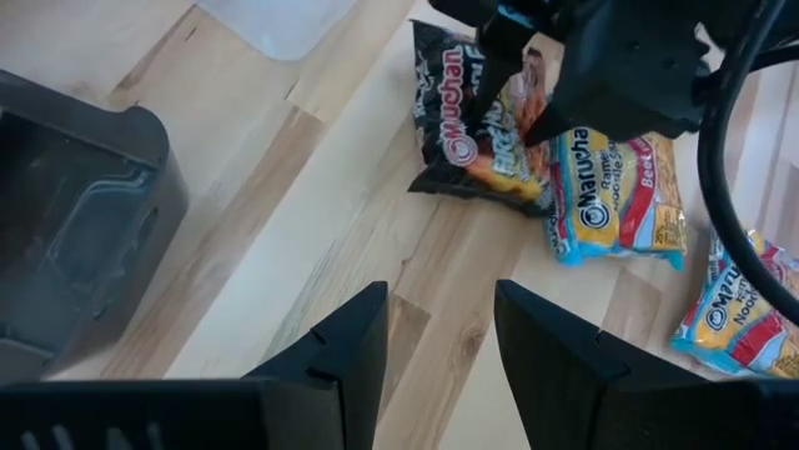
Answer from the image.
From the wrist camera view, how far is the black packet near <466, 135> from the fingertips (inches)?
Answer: roughly 7.6 in
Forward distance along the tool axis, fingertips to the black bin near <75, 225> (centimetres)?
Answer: That'd be 13.3 cm.
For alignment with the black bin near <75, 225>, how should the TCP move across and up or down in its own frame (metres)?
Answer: Aligning the claw with the black bin near <75, 225> in the gripper's own frame takes 0.211 m left and 0.026 m down.
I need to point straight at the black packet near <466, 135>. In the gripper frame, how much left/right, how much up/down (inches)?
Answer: Move the gripper 1.3 in right and 0.8 in up.
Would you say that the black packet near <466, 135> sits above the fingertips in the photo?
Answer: Yes.
